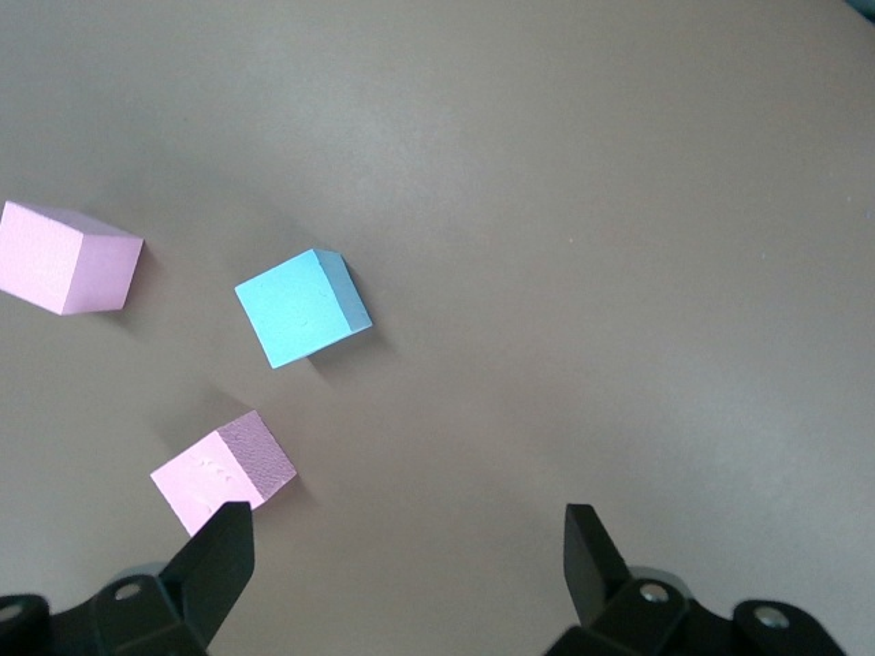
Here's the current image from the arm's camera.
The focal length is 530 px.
**Question:** Give the distance from the end effector fingertips to the pink block located at (238, 463).
**Answer:** 23.4 cm

**Question:** Is the light blue block located at (302, 306) on the gripper's right or left side?
**Answer:** left

**Question:** Would the hand remain short of the light blue block located at (302, 306) following a 10 cm forward move along its axis?
**Answer:** yes

